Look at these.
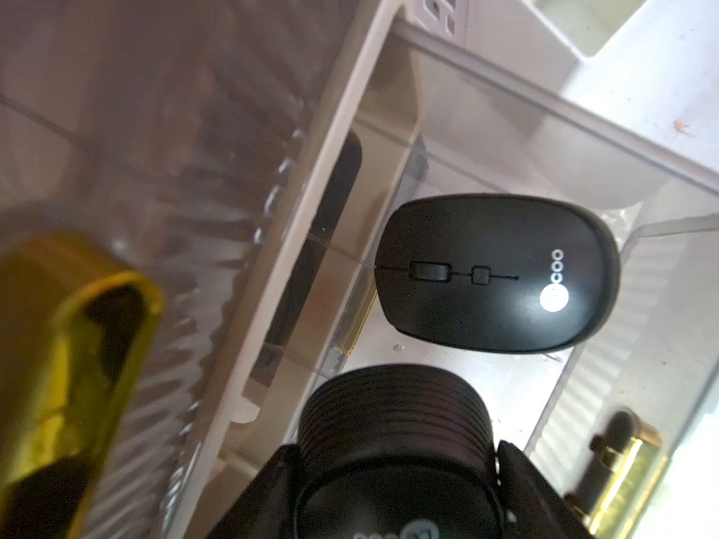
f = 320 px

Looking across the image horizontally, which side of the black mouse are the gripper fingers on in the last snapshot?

left

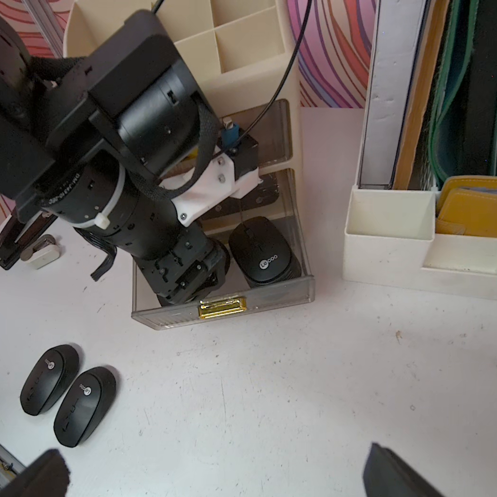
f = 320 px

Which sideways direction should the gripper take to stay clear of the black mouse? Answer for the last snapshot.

right

